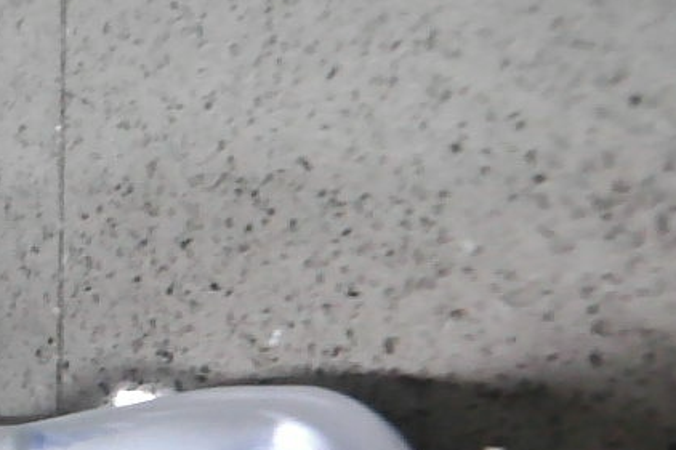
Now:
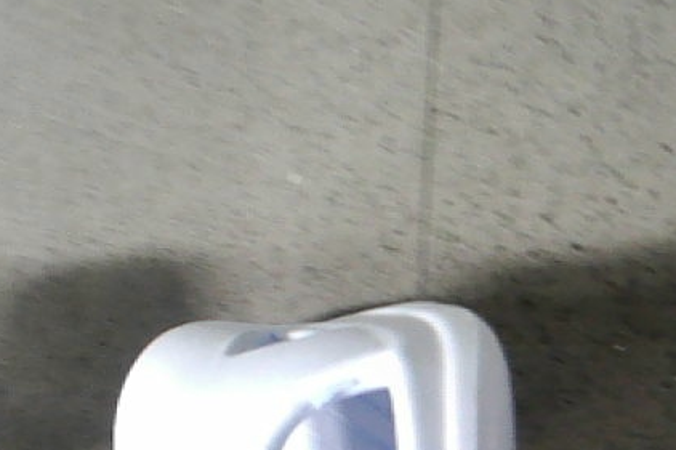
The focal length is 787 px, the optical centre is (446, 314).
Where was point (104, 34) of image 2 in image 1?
out of view
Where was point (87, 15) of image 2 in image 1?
out of view
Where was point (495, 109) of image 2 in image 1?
[120, 93]
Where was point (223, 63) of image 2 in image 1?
out of view
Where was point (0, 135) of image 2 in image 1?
out of view
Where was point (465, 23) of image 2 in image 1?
out of view
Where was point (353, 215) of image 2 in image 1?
out of view
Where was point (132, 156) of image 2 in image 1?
out of view
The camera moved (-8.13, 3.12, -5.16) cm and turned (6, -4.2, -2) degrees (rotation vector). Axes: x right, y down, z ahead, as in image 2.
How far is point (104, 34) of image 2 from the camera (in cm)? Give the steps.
Match in image 1: out of view, so can't triangulate
Depth by eye ~ 40.6 cm
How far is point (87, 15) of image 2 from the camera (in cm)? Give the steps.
Match in image 1: out of view, so can't triangulate
Depth by eye ~ 41.7 cm
